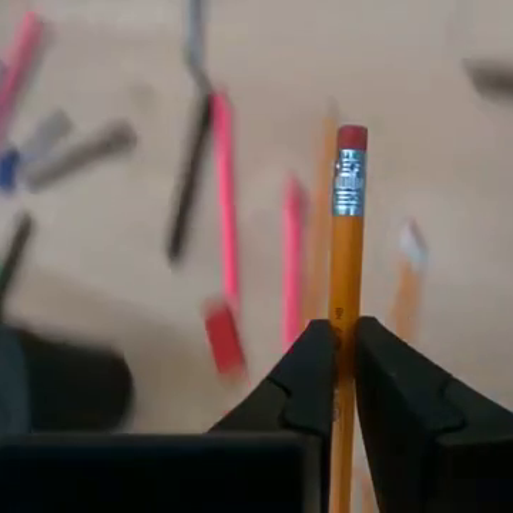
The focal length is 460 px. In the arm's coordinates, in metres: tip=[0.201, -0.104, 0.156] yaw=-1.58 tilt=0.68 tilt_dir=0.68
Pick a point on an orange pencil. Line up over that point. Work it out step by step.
Orange pencil: at (346, 271)
Going straight down, the gripper lands at: (451, 331)
Gap right in the picture: about 0.006 m (measured parallel to the ground, though from here the point appears left of the landing spot)
Gap up in the picture: about 0.014 m
Picture right, in the arm's axes = (cos(yaw), sin(yaw)) = (cos(-1.58), sin(-1.58)) = (-0.009, -1.000)
Picture up, in the arm's axes = (-sin(yaw), cos(yaw)) = (1.000, -0.009)
Move = gap right * picture right + gap up * picture up = 0.006 * (-0.009, -1.000) + 0.014 * (1.000, -0.009) = (0.014, -0.006) m
Target = tip + move = (0.201, -0.104) + (0.014, -0.006) = (0.215, -0.110) m
Distance to move = sqrt(0.014^2 + (-0.006)^2) = 0.015 m
Lined up already (within 0.02 m)? 0.015 < 0.02, so yes
